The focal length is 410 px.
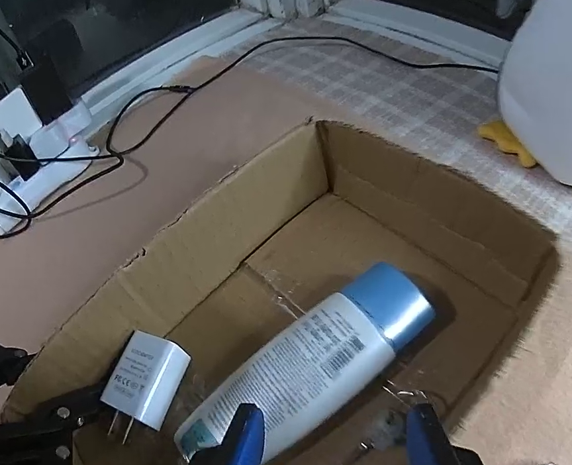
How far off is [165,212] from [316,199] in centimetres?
12.3

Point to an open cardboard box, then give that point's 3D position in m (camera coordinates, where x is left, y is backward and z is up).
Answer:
[200,221], at (0.048, -0.227, 0.007)

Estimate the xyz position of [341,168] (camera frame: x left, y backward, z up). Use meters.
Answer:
(-0.036, -0.269, 0.043)

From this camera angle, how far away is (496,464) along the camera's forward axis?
159 millimetres

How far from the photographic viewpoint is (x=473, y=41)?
38.8 cm

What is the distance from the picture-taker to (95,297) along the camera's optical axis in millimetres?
198

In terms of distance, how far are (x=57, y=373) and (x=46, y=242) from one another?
0.620ft

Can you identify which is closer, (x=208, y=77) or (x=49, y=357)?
(x=49, y=357)

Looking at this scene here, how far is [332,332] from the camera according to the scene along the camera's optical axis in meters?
0.18

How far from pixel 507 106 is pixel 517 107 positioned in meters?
0.01

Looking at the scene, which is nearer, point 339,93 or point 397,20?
point 339,93

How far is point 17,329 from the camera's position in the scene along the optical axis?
0.28 metres

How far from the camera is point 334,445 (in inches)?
7.13

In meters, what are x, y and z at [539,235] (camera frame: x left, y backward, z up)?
(-0.117, -0.165, 0.003)

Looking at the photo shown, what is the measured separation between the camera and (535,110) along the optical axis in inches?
9.64

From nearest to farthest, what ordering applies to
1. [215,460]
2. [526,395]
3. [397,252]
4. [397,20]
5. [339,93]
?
[215,460] < [526,395] < [397,252] < [339,93] < [397,20]

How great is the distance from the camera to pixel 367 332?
18.1 centimetres

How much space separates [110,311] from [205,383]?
6.7 cm

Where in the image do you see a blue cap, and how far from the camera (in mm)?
(390, 305), 189 mm

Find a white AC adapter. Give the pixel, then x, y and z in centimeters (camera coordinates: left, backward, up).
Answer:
(144,377), at (7.7, -19.9, -7.3)
